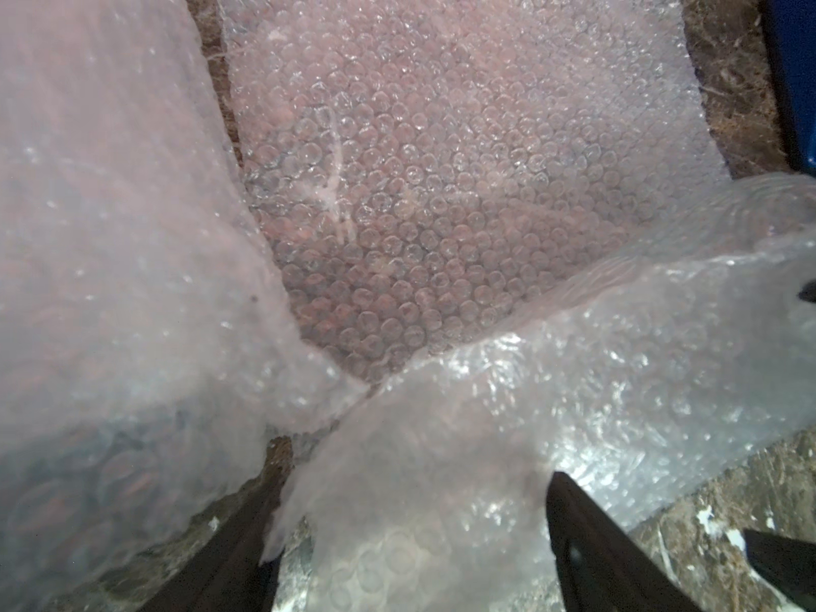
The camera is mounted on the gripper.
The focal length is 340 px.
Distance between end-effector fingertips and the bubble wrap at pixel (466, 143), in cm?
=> 16.0 centimetres away.
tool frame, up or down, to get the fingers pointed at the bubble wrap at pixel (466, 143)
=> You'd move up.
